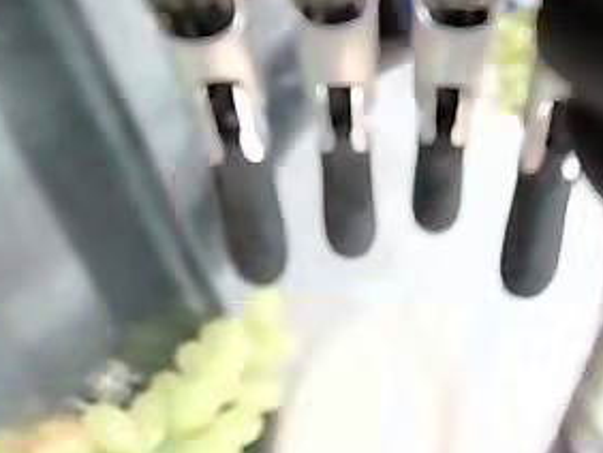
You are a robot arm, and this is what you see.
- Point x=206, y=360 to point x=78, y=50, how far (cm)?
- roughly 16.7 cm
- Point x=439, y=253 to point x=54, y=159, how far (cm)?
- roughly 32.5 cm
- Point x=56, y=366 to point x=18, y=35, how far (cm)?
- roughly 15.6 cm
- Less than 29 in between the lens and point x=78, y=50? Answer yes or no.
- yes
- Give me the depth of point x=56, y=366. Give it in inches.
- The depth is 13.3 in.
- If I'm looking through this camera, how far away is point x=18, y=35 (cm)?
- Depth: 34.1 cm.
